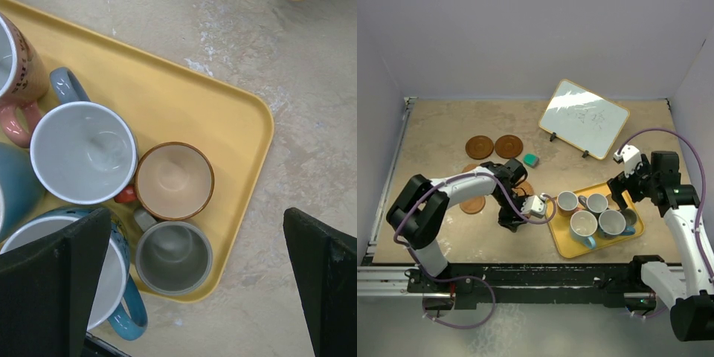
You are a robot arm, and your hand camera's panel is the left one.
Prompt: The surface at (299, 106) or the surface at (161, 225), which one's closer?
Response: the surface at (161, 225)

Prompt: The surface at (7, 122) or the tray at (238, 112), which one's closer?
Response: the surface at (7, 122)

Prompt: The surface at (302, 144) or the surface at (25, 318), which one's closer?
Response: the surface at (25, 318)

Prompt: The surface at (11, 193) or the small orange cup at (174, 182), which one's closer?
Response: the surface at (11, 193)

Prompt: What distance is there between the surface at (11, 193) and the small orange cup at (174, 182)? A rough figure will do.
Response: approximately 14cm

